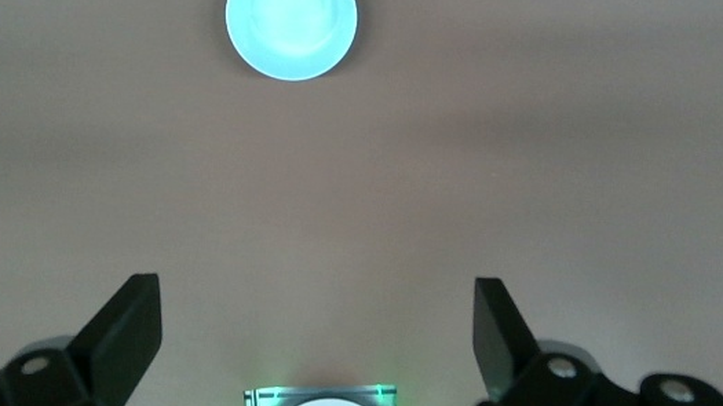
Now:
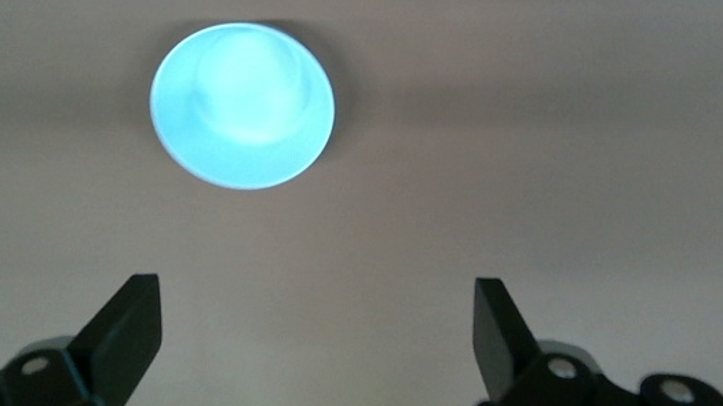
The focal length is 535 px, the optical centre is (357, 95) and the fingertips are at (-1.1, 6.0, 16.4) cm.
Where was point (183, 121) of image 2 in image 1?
[244, 32]
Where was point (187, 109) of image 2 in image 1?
[247, 24]
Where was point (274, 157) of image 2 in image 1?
[310, 62]
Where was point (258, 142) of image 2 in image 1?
[294, 53]
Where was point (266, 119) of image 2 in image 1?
[302, 35]
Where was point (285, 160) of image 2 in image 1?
[319, 62]
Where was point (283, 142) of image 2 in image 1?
[313, 53]
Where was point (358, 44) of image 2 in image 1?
out of view
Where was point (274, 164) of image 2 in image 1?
[310, 66]
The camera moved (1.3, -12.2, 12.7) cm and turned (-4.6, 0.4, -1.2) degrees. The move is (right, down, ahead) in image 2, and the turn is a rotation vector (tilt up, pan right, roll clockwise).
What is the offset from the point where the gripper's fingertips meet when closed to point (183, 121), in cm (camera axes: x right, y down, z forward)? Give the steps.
In image 1: (244, 32)
Lens distortion: small
Without the rotation = (244, 32) rotated by (4.6, -0.4, 1.2) degrees = (240, -15)
Shift in y = -15 − 121 = -136 px
Pixels from centre = -15 − 95 = -110 px
Depth = (focal length × move down − pixels from centre × move ahead) / shift = (535 × (-12.2) − (-110) × 12.7) / (-136) = (-6527 − (-1397)) / (-136) = -5130 / (-136) = 37.7 cm
Right of the camera = (x − centre x) × depth / focal length = (183 − 357) × 37.7 / 535 = -12.3 cm
Down from the camera = (y − centre y) × depth / focal length = (121 − 95) × 37.7 / 535 = 1.8 cm
From the fingertips = (right, down, depth) − fingertips = (-12.3, 1.8, 37.7) − (-1.1, 6.0, 16.4) = (-11.2, -4.2, 21.3) cm
Between the fingers? no
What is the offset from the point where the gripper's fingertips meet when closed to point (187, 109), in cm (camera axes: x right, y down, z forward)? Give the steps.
In image 1: (247, 24)
Lens distortion: small
Without the rotation = (247, 24) rotated by (4.6, -0.4, 1.2) degrees = (243, -23)
Shift in y = -23 − 109 = -132 px
Pixels from centre = -23 − 95 = -118 px
Depth = (focal length × move down − pixels from centre × move ahead) / shift = (535 × (-12.2) − (-118) × 12.7) / (-132) = (-6527 − (-1498.6)) / (-132) = -5028.4 / (-132) = 38.1 cm
Right of the camera = (x − centre x) × depth / focal length = (187 − 357) × 38.1 / 535 = -12.1 cm
Down from the camera = (y − centre y) × depth / focal length = (109 − 95) × 38.1 / 535 = 1.0 cm
From the fingertips = (right, down, depth) − fingertips = (-12.1, 1.0, 38.1) − (-1.1, 6.0, 16.4) = (-11.0, -5.0, 21.7) cm
Between the fingers? no
